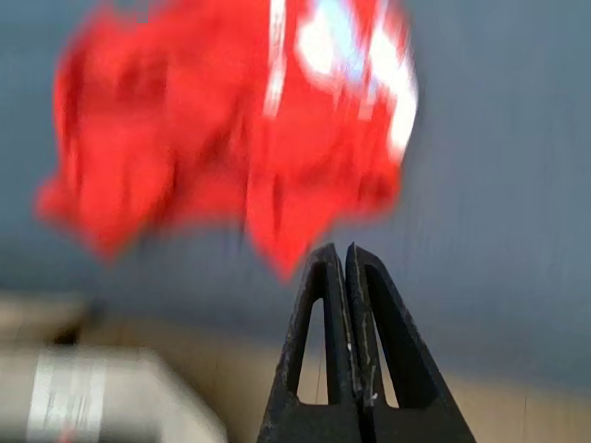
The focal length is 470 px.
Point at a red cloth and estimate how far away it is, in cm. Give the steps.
Pixel: (178, 157)
Opposite edges: (54, 112), (386, 148)
Span in the image = √((386 − 54)² + (148 − 112)²) = 334 px
Real span ≈ 25.0 cm
Distance from the camera = focal length × real span / span in the image = 470 × 25.0 / 334 = 35.2 cm
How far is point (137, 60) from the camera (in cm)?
34.5
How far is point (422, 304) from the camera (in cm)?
36.8
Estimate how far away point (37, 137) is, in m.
0.366
